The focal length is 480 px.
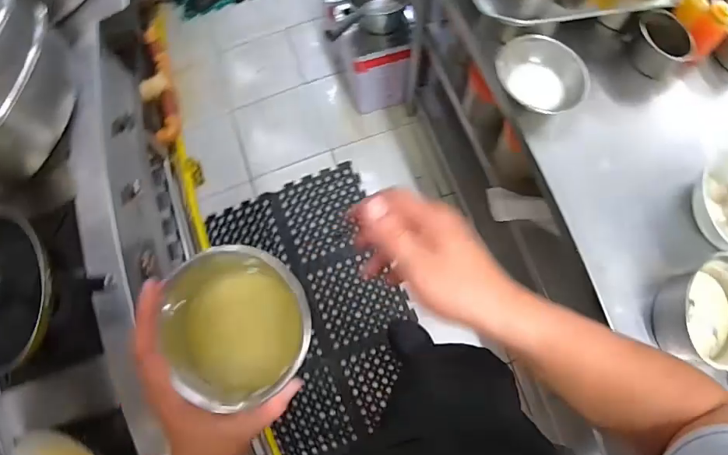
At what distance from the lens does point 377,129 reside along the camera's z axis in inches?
65.16

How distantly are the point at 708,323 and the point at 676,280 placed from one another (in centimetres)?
9.7

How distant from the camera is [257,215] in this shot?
1.651 metres

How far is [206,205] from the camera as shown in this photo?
166.9 centimetres

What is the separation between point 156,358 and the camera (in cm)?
32.6

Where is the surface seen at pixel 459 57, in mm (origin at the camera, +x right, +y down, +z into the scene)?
(240, -441, 1166)

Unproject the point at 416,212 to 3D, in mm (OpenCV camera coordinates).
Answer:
(41, -12, 379)

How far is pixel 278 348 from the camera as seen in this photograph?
16.11 inches

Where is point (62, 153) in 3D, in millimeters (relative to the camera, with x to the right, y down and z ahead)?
(-627, -154, 838)

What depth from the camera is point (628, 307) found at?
0.685 metres

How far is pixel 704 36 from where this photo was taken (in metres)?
0.705

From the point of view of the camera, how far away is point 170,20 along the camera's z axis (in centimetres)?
179.8

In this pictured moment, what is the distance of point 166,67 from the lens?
5.548 ft

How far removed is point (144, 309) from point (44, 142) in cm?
74.0

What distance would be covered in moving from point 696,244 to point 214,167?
1545 millimetres
